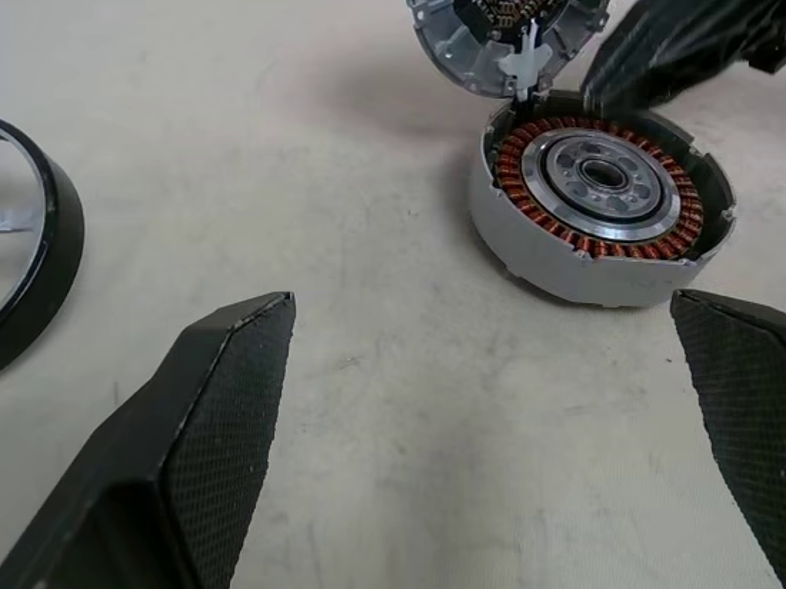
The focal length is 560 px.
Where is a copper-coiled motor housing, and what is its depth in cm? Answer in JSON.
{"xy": [593, 240], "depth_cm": 18.7}
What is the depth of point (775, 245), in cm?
23.3
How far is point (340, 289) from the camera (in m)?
0.188
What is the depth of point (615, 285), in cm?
18.3
